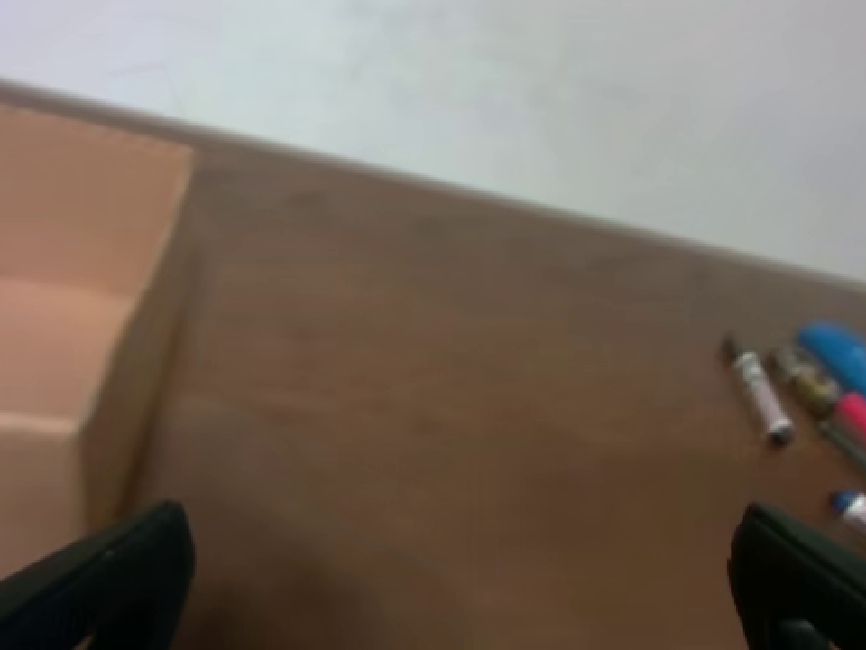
1. L/R offset to the box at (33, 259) from the tips? In centimeters, please. Round it. Format: JSON Positive means right.
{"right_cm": -23}
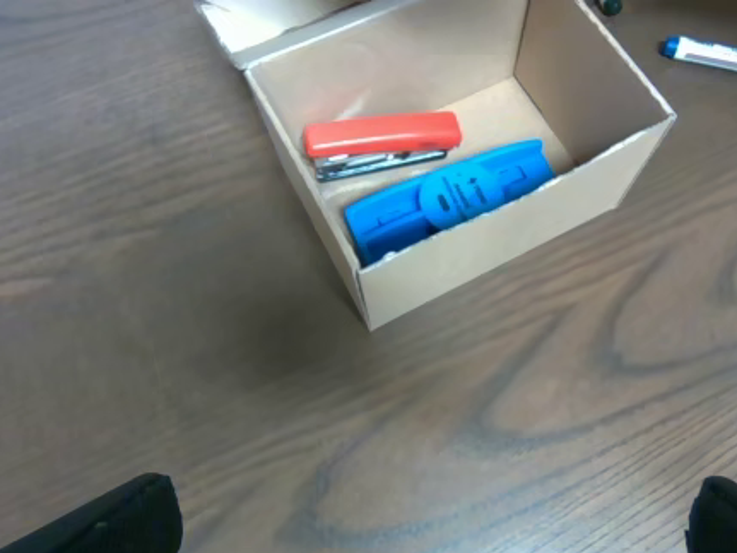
2. L/R offset to the box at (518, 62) from the tips? In centimeters, please. Round it. Format: JSON Positive means right.
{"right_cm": 6}
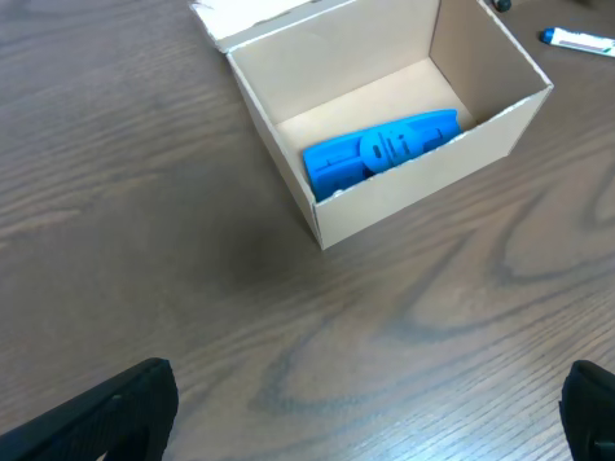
3. L/R offset to the lid from the tips? In centimeters, please. Round it. Format: JSON Use signs: + is right.
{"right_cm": -13}
